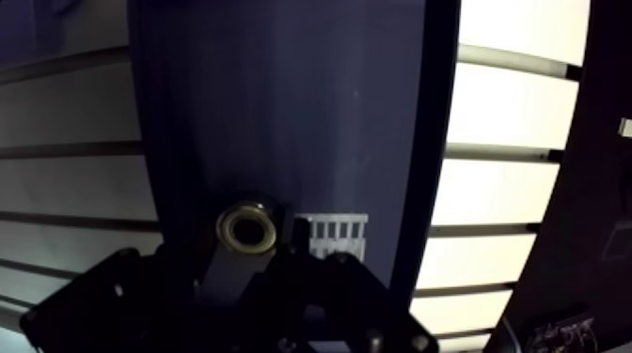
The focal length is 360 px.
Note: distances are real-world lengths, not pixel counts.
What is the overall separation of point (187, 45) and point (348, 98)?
2.96 inches

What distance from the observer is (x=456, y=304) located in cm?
22.7

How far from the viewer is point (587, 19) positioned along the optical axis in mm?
134

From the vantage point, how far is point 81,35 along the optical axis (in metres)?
0.142

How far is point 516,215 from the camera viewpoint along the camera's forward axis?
0.628ft

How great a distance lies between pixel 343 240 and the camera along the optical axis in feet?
0.623

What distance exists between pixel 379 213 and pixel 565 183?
4.799 feet

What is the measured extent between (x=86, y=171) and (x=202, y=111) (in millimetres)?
87

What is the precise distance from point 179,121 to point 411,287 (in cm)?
14.2

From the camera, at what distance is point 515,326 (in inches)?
64.84

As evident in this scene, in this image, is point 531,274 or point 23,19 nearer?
point 23,19

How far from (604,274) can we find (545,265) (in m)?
0.572

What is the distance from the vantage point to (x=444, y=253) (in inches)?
8.04

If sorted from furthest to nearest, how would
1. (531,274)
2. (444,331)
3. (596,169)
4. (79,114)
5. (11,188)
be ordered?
1. (531,274)
2. (596,169)
3. (444,331)
4. (11,188)
5. (79,114)

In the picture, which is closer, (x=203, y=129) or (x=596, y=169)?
(x=203, y=129)

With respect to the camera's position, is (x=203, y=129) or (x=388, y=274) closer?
(x=203, y=129)

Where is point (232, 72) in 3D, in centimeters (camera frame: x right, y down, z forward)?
(-3.5, -5.0, 14.9)

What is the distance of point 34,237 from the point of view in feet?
0.669

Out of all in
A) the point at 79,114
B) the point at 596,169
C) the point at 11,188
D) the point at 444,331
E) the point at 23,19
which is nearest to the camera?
the point at 23,19

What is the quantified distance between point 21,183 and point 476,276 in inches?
12.19

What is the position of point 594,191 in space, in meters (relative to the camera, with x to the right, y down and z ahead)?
(1.274, 0.026, 1.257)

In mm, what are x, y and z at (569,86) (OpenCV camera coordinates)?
(139, -54, 153)

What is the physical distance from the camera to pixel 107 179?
181 mm
